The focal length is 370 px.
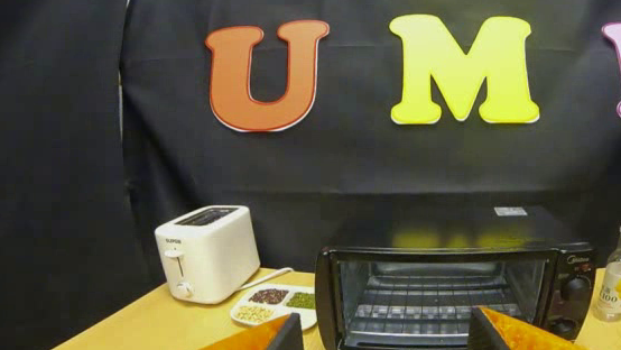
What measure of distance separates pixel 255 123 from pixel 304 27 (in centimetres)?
30.1

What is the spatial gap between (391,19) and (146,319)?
91.2 centimetres

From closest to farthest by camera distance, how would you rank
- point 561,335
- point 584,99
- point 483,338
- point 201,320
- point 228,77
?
point 483,338 → point 561,335 → point 201,320 → point 584,99 → point 228,77

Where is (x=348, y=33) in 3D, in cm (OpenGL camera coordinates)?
(7.9, 39.6, -81.6)

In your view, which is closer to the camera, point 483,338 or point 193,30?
point 483,338

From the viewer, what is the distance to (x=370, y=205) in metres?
0.831

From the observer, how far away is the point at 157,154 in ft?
3.102

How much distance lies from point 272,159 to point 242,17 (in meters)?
0.439

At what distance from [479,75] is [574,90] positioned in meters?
0.248

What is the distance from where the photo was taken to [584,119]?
0.657m

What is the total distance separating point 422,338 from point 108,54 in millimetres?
1052

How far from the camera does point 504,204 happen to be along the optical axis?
0.734 m

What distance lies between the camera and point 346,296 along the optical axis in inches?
17.66

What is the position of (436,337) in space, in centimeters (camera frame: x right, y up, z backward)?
(15.5, -24.7, -40.8)

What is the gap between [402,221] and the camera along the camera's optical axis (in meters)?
0.501

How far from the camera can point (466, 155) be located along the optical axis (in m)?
0.764

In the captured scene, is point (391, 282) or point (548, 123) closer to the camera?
point (391, 282)

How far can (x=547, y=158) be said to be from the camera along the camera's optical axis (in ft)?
2.286

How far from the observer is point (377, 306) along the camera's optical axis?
502 millimetres

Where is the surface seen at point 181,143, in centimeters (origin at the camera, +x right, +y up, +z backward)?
(-35.4, 9.3, -92.3)

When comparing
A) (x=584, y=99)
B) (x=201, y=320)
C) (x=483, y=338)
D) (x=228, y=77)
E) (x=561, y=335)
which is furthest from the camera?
(x=228, y=77)

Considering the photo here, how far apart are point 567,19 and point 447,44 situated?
343 millimetres

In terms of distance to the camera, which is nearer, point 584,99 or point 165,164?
point 584,99
